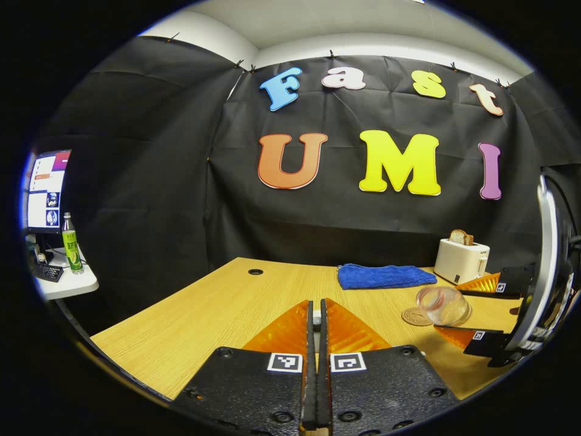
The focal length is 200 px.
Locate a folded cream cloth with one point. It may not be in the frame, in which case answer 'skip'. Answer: skip
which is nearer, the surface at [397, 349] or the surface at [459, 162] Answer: The surface at [397, 349].
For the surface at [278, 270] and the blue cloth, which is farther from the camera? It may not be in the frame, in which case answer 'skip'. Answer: The surface at [278, 270].
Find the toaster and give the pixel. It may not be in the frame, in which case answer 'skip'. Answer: [461, 260]
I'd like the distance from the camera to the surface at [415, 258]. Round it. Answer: 61 cm.
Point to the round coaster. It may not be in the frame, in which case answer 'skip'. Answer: [416, 317]
